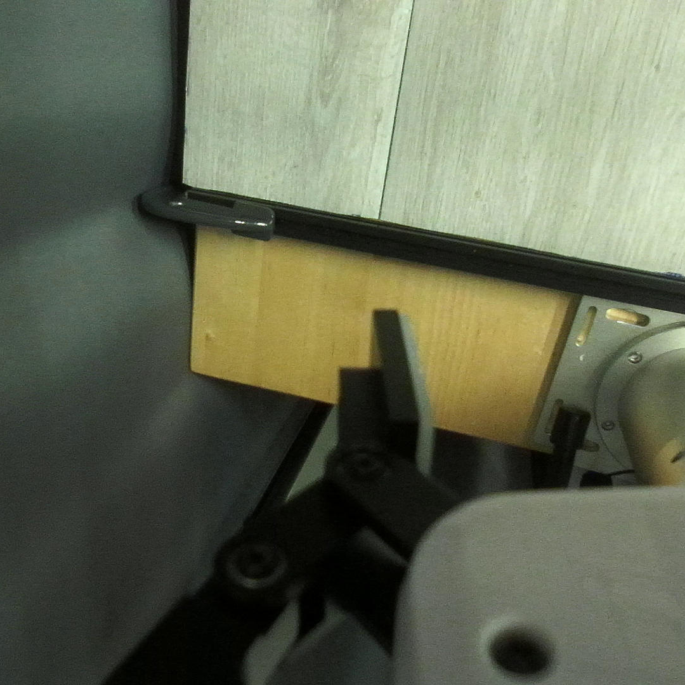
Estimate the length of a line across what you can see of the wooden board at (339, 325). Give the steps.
Actual span ≈ 28.9 cm
Edges: (195, 294), (551, 371)
Span in pixels = √((551 - 195)² + (371 - 294)²) = 364 px
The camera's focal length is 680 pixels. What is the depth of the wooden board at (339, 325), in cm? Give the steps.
Depth = focal length × actual span / span in pixels = 680 × 28.9 / 364 = 54.0 cm
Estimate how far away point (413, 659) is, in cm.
6.9
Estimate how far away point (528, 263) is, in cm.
47.9
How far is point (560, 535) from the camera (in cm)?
7.6
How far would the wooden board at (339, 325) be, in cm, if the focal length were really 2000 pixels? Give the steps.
Depth = focal length × actual span / span in pixels = 2000 × 28.9 / 364 = 158.8 cm
